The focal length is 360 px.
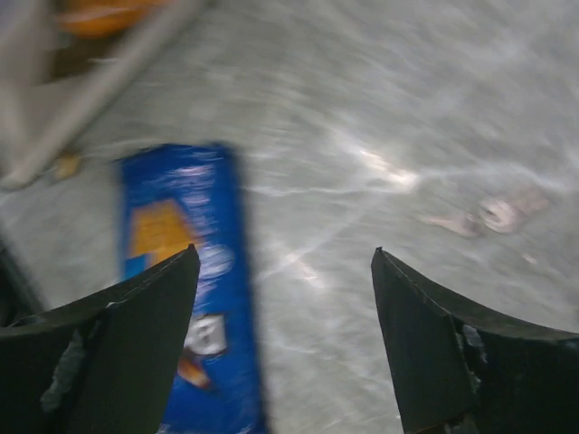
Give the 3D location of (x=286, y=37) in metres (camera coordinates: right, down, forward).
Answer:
(-0.010, -0.171, 0.341)

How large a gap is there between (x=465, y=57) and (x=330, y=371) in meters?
0.27

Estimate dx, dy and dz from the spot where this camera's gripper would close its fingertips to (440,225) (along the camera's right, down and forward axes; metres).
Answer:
(0.114, -0.010, 0.120)

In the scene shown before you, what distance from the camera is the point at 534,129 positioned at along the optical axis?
0.24 m

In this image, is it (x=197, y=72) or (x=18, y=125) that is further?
(x=18, y=125)

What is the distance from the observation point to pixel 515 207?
24.6cm

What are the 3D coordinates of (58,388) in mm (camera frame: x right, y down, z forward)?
(-43, 31, 64)

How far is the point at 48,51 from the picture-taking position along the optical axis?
0.45 metres

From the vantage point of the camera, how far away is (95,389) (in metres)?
0.07

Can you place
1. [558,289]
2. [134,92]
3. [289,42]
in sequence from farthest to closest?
1. [134,92]
2. [289,42]
3. [558,289]

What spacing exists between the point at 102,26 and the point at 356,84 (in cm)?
28.7

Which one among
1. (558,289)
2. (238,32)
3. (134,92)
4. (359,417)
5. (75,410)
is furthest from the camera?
(134,92)

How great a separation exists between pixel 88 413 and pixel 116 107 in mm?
465

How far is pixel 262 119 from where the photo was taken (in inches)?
13.76

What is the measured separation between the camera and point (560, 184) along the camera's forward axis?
23.5 cm

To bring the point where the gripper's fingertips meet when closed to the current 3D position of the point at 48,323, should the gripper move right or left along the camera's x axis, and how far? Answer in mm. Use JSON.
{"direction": "left", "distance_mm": 47}

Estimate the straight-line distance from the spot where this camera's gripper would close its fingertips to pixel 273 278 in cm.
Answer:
19.2

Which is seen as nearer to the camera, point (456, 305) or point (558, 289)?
point (456, 305)

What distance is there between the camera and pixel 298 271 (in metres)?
0.32

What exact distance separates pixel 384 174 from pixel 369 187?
1.6 centimetres

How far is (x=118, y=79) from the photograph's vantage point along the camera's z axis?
45.2 cm

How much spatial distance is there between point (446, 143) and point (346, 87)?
0.326 ft

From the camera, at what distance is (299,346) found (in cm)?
32.0

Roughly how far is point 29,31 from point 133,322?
2.019ft

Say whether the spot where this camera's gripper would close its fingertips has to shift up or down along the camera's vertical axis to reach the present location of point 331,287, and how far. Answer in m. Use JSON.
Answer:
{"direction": "down", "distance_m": 0.044}

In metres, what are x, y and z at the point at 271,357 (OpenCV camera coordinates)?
(-0.023, 0.134, 0.333)

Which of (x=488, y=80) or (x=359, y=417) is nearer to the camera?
(x=488, y=80)
